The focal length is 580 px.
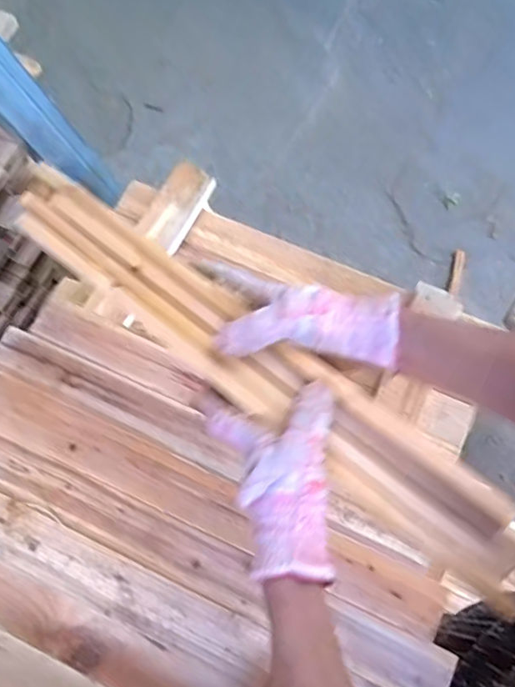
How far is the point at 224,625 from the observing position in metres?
0.51

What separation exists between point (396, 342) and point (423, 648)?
0.28 metres

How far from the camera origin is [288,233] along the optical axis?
2222mm

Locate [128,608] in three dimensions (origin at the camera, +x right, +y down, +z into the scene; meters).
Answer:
(-0.118, 0.243, 0.512)

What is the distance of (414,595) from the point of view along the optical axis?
51.6cm

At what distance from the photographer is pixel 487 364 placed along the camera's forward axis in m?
0.42

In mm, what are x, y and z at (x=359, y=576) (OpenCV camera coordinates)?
(95, 217, 524)

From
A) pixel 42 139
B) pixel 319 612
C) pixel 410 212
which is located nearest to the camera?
pixel 319 612

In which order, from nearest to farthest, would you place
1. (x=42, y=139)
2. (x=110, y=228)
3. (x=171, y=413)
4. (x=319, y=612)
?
(x=319, y=612), (x=110, y=228), (x=171, y=413), (x=42, y=139)

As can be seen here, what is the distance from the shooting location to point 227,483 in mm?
557

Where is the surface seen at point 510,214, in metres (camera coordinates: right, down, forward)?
(0.927, -0.467, 2.171)

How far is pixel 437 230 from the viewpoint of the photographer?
214.9 cm

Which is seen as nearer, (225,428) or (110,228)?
(225,428)

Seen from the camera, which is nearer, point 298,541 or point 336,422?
point 298,541

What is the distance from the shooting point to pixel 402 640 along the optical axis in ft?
1.65

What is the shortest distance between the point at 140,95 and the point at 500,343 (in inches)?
89.30

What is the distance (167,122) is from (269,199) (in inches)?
21.79

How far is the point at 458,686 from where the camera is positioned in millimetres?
604

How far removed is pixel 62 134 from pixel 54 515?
1.445 feet

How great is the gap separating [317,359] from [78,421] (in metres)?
0.27

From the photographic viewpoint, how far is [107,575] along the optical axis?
1.718 feet

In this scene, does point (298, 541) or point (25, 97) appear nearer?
point (298, 541)

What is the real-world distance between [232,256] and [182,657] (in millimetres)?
450
